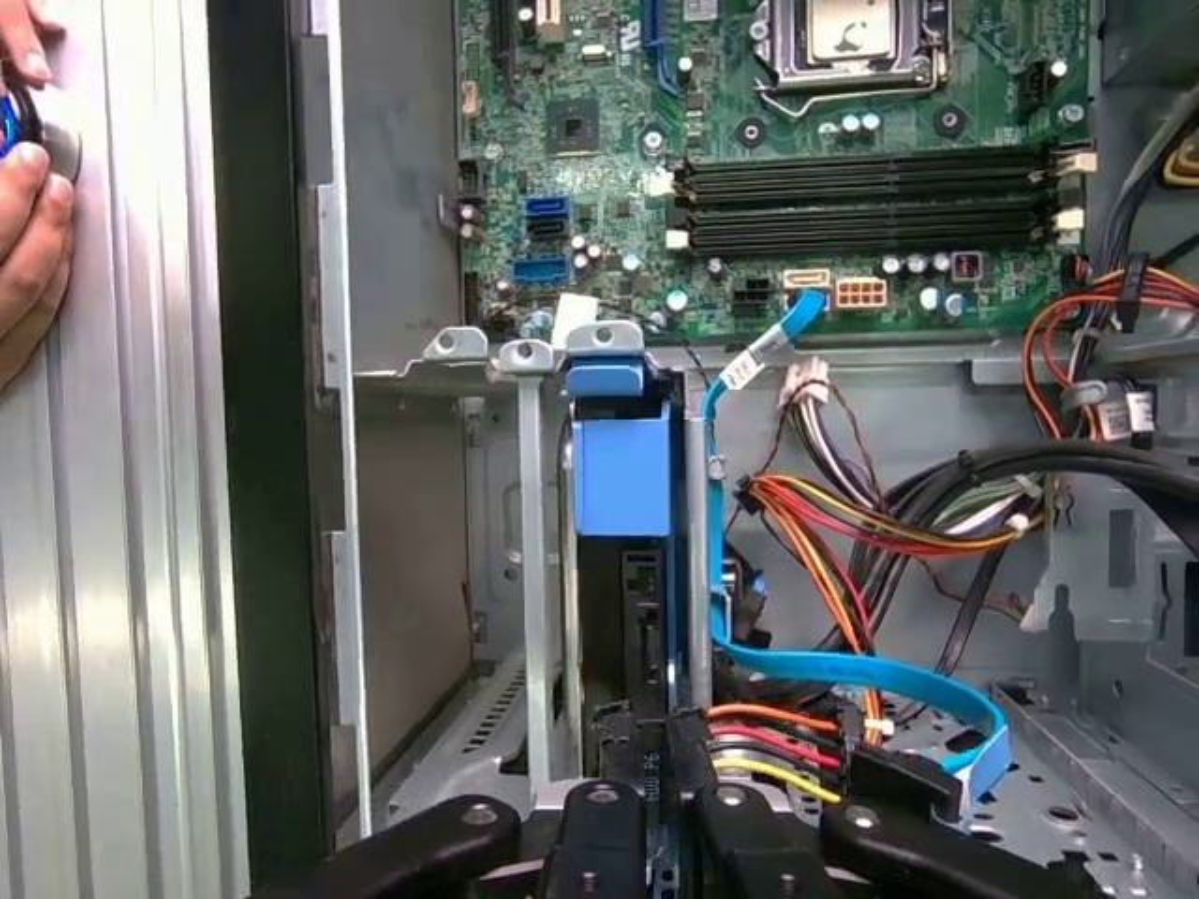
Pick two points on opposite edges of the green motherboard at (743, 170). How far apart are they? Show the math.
Physical size ≈ 23.9 cm
Opposite edges: (459, 170), (1081, 170)
Apparent size = 1081 - 459 = 622 px
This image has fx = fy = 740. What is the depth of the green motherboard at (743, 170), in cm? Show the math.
Depth = focal length * physical size / apparent size = 740 * 23.9 / 622 = 28.4 cm
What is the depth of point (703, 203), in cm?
29.5
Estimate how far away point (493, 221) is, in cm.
31.2
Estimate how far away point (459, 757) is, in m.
0.223
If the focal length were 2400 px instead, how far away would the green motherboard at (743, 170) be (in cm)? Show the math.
Depth = focal length * physical size / apparent size = 2400 * 23.9 / 622 = 92.2 cm
